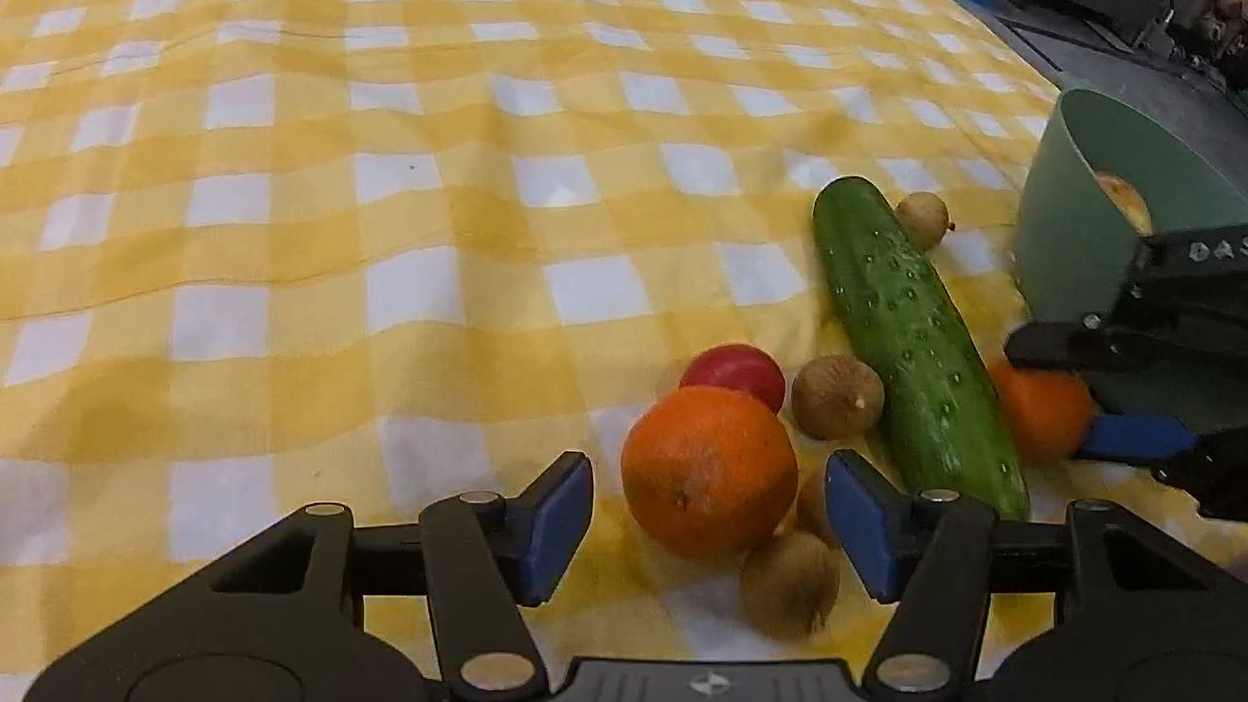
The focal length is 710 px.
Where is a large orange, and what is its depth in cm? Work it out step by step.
Position in the image: (707, 462)
Endpoints: (670, 394), (747, 549)
Apparent size = sqrt((747 - 670)**2 + (549 - 394)**2) = 173 px
Real size ~ 4.2 cm
Depth = focal length * real size / apparent size = 710 * 4.2 / 173 = 17.2 cm
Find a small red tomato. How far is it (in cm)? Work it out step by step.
Position in the image: (744, 369)
Endpoints: (693, 360), (784, 385)
Apparent size = sqrt((784 - 693)**2 + (385 - 360)**2) = 94 px
Real size ~ 2.8 cm
Depth = focal length * real size / apparent size = 710 * 2.8 / 94 = 21.1 cm
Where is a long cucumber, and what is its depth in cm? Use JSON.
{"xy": [944, 428], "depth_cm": 20.1}
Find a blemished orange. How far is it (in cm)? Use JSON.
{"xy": [1049, 407], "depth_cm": 22.3}
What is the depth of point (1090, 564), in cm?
7.4
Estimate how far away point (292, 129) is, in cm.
23.0
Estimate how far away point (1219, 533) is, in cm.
24.7
